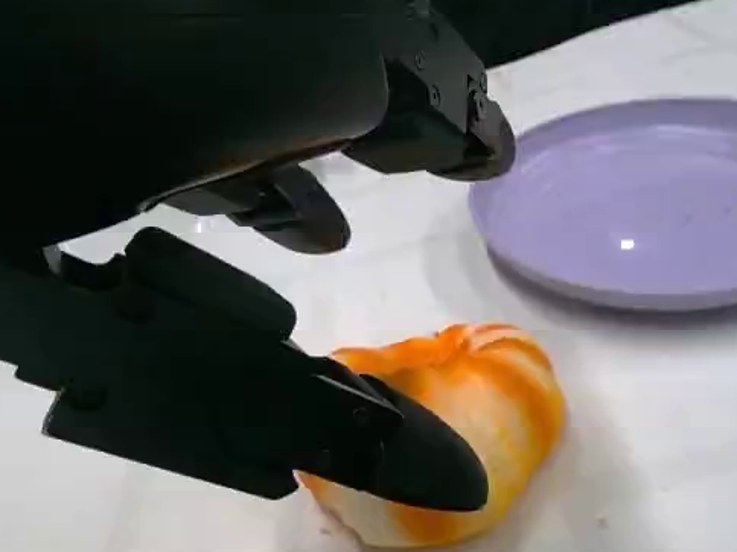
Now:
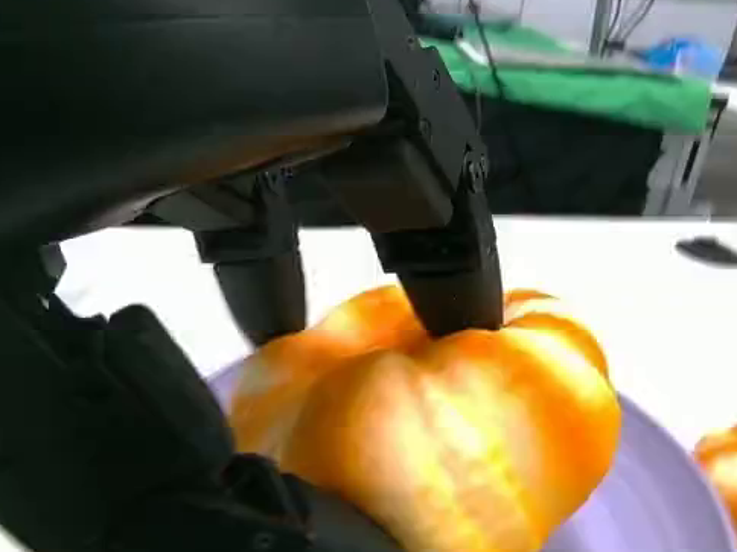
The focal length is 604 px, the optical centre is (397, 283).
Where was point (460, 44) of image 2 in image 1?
out of view
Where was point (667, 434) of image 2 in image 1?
out of view
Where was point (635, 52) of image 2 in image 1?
out of view
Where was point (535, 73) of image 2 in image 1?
out of view
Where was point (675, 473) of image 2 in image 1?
out of view
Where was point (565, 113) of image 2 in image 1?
out of view
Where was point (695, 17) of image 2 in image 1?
out of view
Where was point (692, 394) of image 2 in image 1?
out of view
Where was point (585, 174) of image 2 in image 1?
out of view
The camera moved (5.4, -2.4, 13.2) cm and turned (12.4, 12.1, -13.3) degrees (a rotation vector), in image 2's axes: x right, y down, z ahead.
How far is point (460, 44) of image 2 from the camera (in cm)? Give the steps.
Match in image 1: out of view, so can't triangulate
Estimated depth ≈ 96.9 cm
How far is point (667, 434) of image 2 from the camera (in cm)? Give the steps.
Match in image 1: out of view, so can't triangulate
Estimated depth ≈ 24.8 cm
